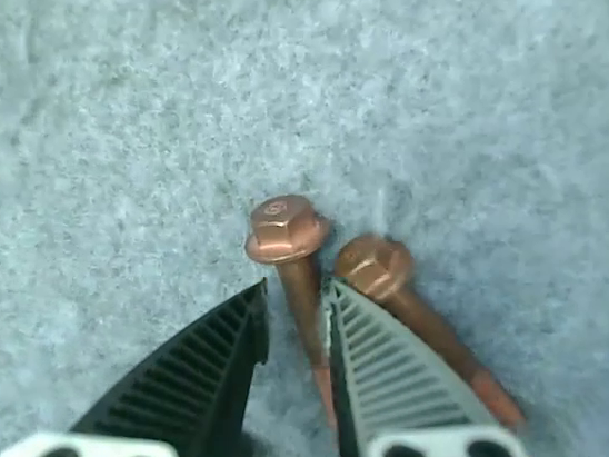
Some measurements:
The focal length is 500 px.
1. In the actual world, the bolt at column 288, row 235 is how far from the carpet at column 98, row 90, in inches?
Roughly 2.2 inches.
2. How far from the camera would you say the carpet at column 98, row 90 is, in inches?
Roughly 4.6 inches.
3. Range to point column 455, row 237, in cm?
It's roughly 12.7 centimetres from the lens.
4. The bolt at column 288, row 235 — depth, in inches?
Depth: 4.4 inches.
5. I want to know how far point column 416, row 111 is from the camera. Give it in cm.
Estimated at 11.5 centimetres.
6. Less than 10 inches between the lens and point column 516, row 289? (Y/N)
Y
